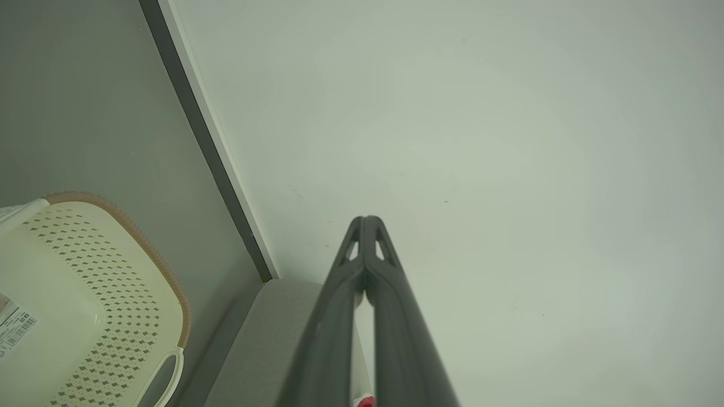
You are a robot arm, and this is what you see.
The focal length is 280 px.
How far does point <626, 141> lie from the point of view of this shot, in centimeters?
58.1
Depth reading at the basket at pixel <141, 317>, in centimeters?
43.3
Estimate the true distance between the basket at pixel <141, 317> and point <211, 236>. Measure in centimeters.
32.0
Looking at this photo, what's the depth of point <482, 291>, in centimeters?
82.8
Which lies at a shorter distance from the camera: point <209, 101> or point <110, 361>?
point <110, 361>
